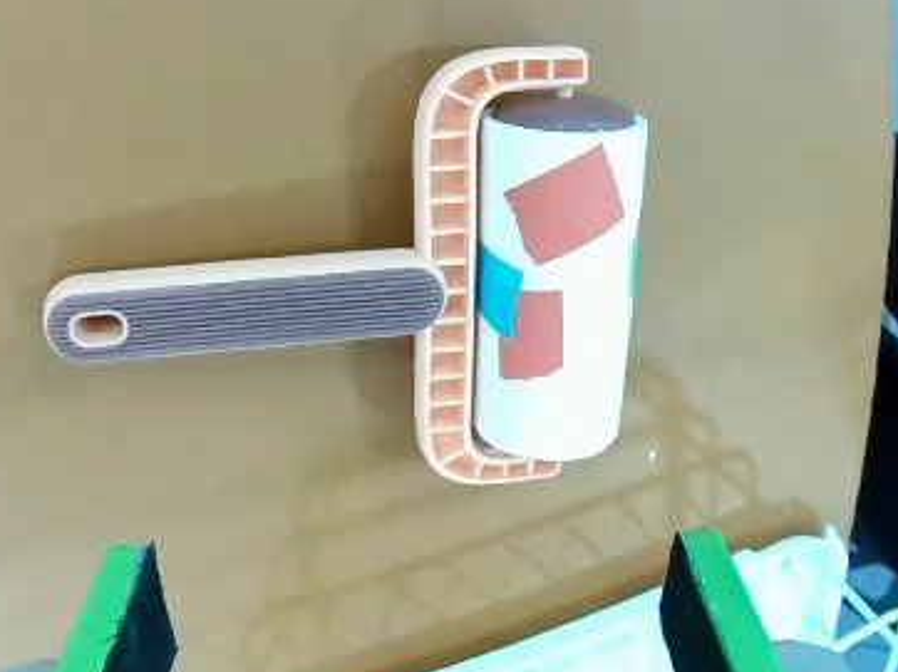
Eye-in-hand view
Longest side of the roll seen at 561,159 — how long? Use centimeters. Tell me briefly.
Answer:
10.7 cm, roughly.
Looking at the picture, what's the actual width of the roll seen at 561,159? Use centimeters. Answer in a sentence.
Answer:
My estimate is 4.5 cm.
Compute the depth of the roll seen at 561,159 in camera coordinates. Use centimeters. Answer in a sentence.
Answer:
I'd say 22.7 cm.
